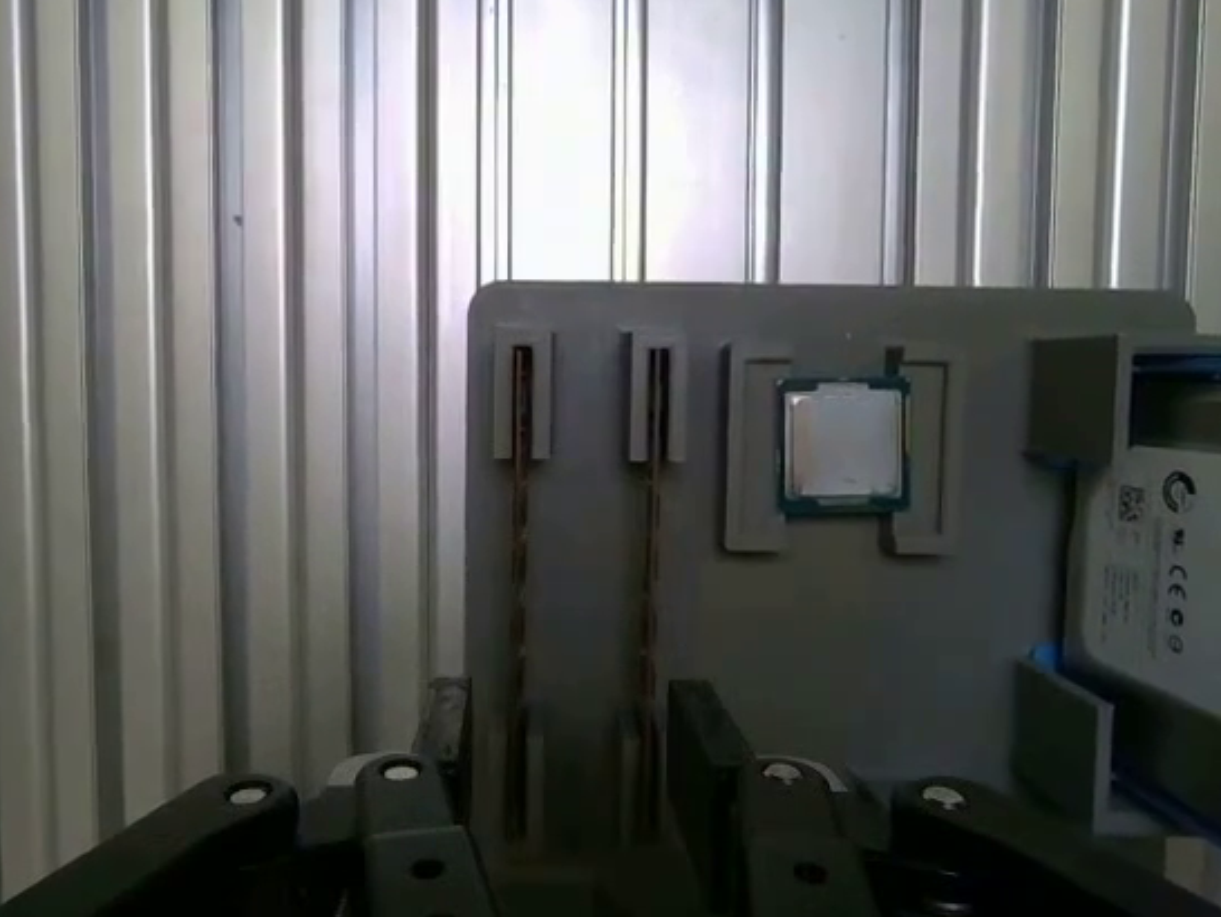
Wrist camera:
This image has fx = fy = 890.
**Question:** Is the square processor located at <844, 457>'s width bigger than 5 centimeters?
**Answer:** Nope.

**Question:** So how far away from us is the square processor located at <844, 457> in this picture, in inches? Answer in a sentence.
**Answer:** Along the camera's viewing axis, the square processor located at <844, 457> is 9.4 inches out.

